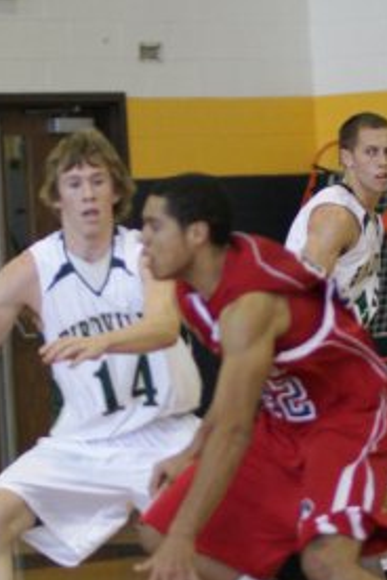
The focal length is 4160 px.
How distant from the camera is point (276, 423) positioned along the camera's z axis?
35.6 ft

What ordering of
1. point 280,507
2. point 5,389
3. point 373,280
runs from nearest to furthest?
point 280,507, point 373,280, point 5,389

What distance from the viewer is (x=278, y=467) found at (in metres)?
10.7

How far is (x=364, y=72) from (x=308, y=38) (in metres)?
0.52

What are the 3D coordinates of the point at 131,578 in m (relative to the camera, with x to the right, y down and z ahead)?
(-0.28, 1.30, 18.73)

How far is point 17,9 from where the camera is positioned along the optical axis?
24795 mm

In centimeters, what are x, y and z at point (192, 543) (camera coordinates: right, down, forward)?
(0, 61, 997)

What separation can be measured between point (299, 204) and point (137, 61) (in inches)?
66.4

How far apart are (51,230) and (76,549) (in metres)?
13.7

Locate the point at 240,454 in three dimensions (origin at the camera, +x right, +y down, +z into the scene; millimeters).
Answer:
(114, 398, 10026)

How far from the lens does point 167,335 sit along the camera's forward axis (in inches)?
457

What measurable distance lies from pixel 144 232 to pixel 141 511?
172cm

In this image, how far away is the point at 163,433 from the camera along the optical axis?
1201cm

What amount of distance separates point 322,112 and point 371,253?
12855mm

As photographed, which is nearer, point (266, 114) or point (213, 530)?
point (213, 530)

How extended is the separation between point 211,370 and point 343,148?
490 inches

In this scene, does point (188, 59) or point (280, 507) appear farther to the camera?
point (188, 59)

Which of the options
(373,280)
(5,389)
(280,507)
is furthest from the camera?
(5,389)

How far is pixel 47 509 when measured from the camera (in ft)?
39.0

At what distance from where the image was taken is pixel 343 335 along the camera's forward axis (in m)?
10.5

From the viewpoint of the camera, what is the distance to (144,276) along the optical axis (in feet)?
39.6

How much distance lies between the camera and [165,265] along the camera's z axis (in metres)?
10.2
